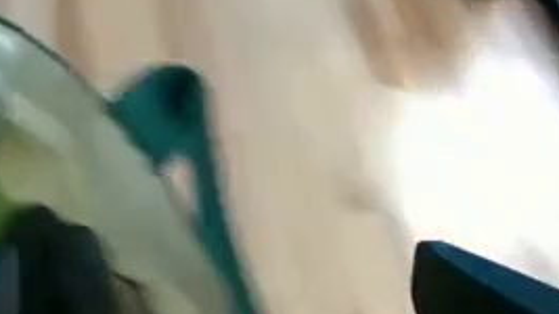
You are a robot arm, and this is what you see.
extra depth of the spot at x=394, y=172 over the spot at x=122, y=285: 25.0 cm
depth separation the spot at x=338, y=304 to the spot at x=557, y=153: 15.5 cm
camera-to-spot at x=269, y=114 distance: 41.8 cm
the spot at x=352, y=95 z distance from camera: 46.1 cm
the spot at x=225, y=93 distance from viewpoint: 41.1 cm
